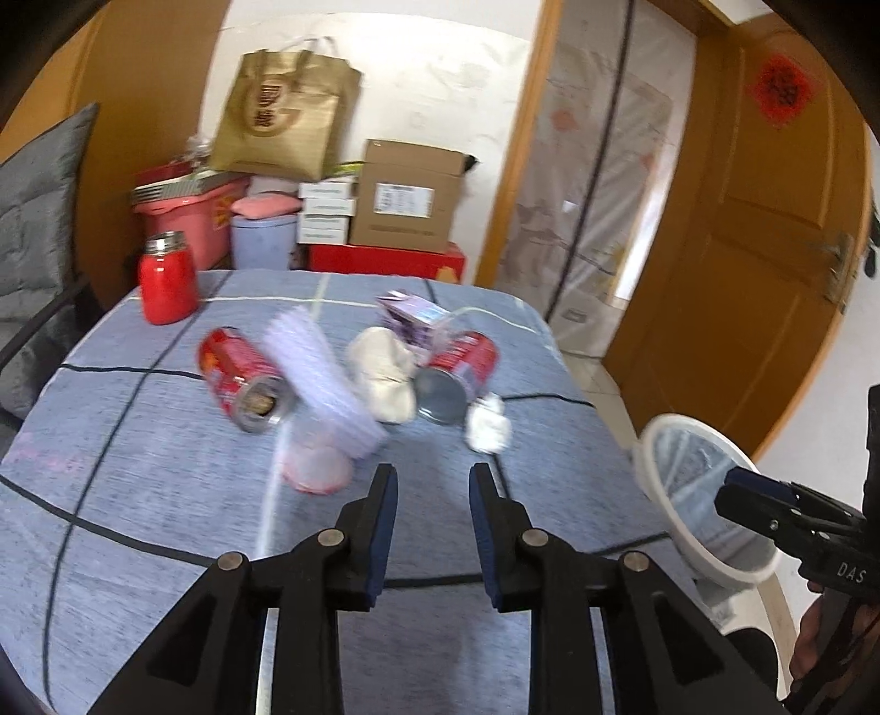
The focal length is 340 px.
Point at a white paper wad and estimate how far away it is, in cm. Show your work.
Position in the image: (486, 424)
Edge pixels: (486, 453), (491, 393)
Size in pixels = √((491 − 486)² + (453 − 393)²) = 60 px
True size ≈ 4.5 cm
Distance = focal length × true size ÷ size in pixels = 340 × 4.5 ÷ 60 = 25.5 cm
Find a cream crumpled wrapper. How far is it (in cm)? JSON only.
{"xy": [383, 374], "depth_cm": 24.8}
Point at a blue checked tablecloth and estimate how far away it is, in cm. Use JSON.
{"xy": [165, 495], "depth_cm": 15.8}
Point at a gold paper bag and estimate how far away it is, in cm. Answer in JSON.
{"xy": [286, 110], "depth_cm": 48.3}
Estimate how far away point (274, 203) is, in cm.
67.5
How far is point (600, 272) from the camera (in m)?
1.328
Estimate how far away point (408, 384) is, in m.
0.259
